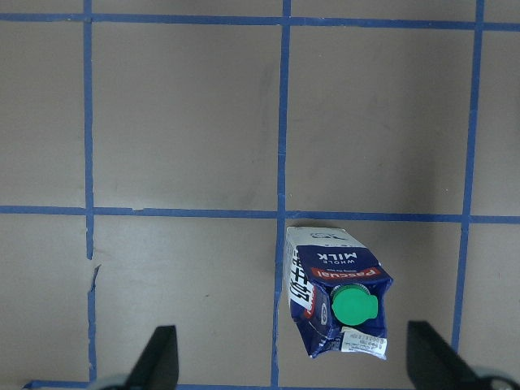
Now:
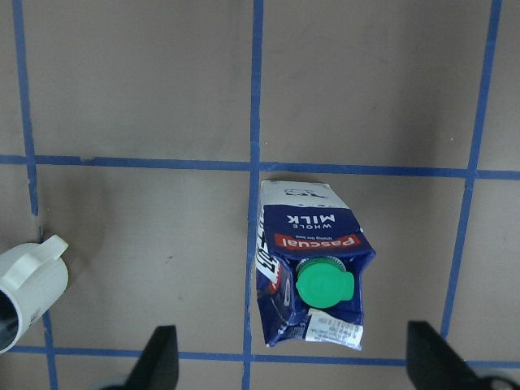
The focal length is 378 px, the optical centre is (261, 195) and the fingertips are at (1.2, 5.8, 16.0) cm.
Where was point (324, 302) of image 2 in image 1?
[355, 320]
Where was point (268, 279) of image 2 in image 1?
[303, 307]
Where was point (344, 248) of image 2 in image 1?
[367, 277]
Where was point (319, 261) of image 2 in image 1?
[349, 287]
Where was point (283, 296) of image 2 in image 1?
[319, 319]
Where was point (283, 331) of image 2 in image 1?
[323, 344]
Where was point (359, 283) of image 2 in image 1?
[382, 304]
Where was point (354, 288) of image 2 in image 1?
[378, 308]
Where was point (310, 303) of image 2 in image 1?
[343, 321]
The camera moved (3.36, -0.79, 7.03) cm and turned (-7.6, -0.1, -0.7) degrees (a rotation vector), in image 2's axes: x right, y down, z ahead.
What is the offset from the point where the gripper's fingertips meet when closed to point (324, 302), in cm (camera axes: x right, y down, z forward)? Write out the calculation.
Same point in image 1: (355, 320)
Lens distortion: small
Without the rotation = (355, 320) rotated by (7.6, 0.1, 0.7) degrees = (351, 268)
Disparity in y = 268 - 302 = -34 px
Pixels from centre = 268 - 195 = 73 px
Depth = (focal length · move down - pixels from centre · move ahead) / disparity = (378 · (-0.79) - 73 · 7.03) / (-34) = (-298.62 - 513.19) / (-34) = -811.81 / (-34) = 23.9 cm
Right of the camera = (x - centre x) · depth / focal length = (324 - 261) · 23.9 / 378 = 4.0 cm
Down from the camera = (y - centre y) · depth / focal length = (302 - 195) · 23.9 / 378 = 6.8 cm
From the fingertips = (right, down, depth) - fingertips = (4.0, 6.8, 23.9) - (1.2, 5.8, 16.0) = (2.8, 1.0, 7.9) cm
If I closed now, would that point be between the fingertips? no
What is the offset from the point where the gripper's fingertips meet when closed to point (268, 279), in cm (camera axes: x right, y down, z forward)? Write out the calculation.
Same point in image 1: (303, 307)
Lens distortion: small
Without the rotation = (303, 307) rotated by (7.6, 0.1, 0.7) degrees = (301, 255)
Disparity in x = 301 - 268 = 33 px
Pixels from centre = 301 - 261 = 40 px
Depth = (focal length · move right - pixels from centre · move ahead) / disparity = (378 · 3.36 - 40 · 7.03) / 33 = (1270.08 - 281.2) / 33 = 988.88 / 33 = 30.0 cm
Right of the camera = (x - centre x) · depth / focal length = (268 - 261) · 30.0 / 378 = 0.6 cm
Down from the camera = (y - centre y) · depth / focal length = (279 - 195) · 30.0 / 378 = 6.7 cm
From the fingertips = (right, down, depth) - fingertips = (0.6, 6.7, 30.0) - (1.2, 5.8, 16.0) = (-0.6, 0.9, 14.0) cm
If I closed now, would that point be between the fingertips? no
